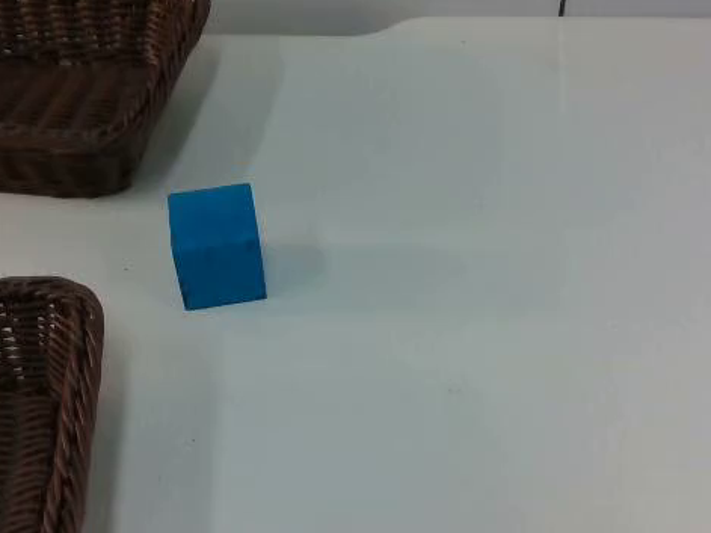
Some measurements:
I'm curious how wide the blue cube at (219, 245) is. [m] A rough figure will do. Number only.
0.05
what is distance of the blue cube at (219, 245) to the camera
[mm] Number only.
501
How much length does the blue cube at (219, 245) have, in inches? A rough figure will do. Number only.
3
